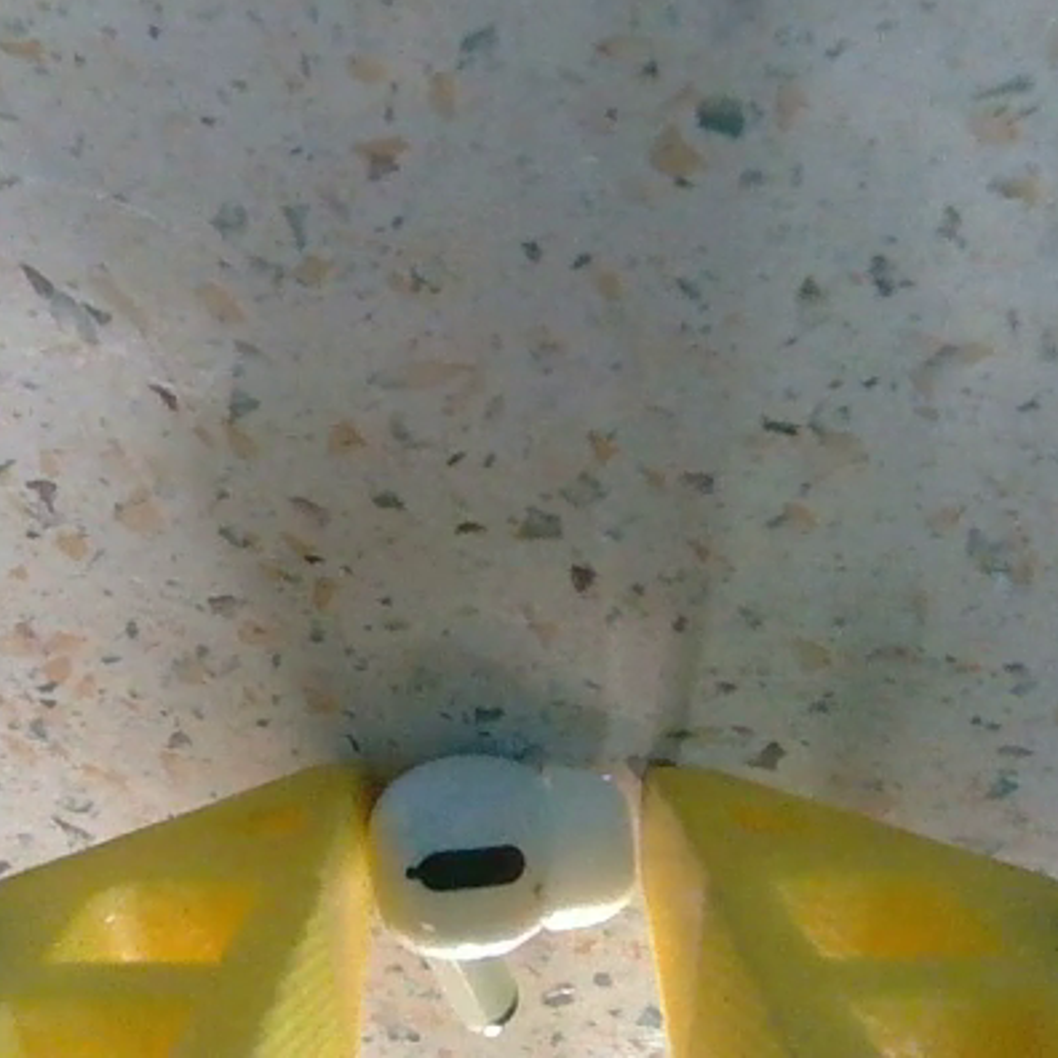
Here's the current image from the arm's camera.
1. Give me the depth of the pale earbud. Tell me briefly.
The camera sees the pale earbud at a depth of 0.085 m.
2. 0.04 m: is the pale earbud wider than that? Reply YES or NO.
NO
